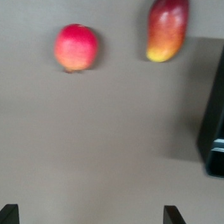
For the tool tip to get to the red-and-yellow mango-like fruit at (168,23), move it 10.9 cm right, 20.5 cm up and 24.7 cm forward.
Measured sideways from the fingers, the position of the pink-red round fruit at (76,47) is 4.0 cm left.
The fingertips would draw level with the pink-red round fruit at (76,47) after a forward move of 25.7 cm.
